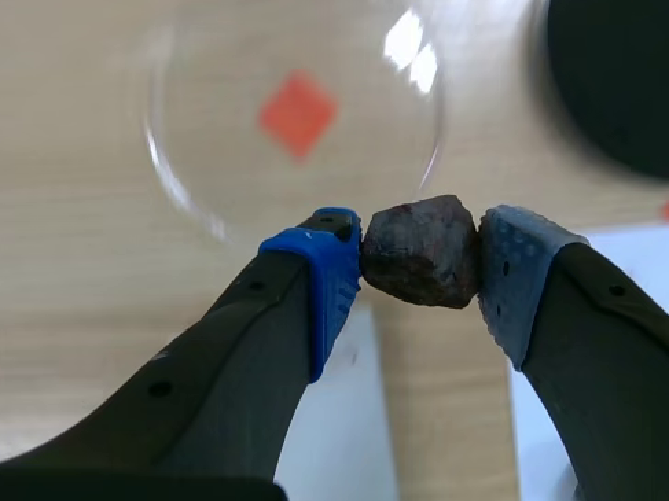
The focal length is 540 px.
Range to the dark reddish-brown mineral at (x=422, y=243)?

approx. 11.7 cm

How far back from the surface at (x=195, y=430) is the surface at (x=537, y=15) along the optical axis?

approx. 9.1 cm

Find the depth of the plate at (x=236, y=99).

approx. 16.0 cm

the camera and the surface at (x=37, y=284) less than 20 cm apart?

yep

Taking depth into account, what's the distance between the plate at (x=236, y=99) and the dark reddish-brown mineral at (x=422, y=243)?

approx. 7.7 cm

Say whether the surface at (x=282, y=19) is located less than 20 cm from the camera that shot this.

yep

what's the real distance the surface at (x=537, y=15) to the surface at (x=110, y=162)

approx. 13.6 cm

The surface at (x=110, y=162) closer than 7 cm to the lens?

nope

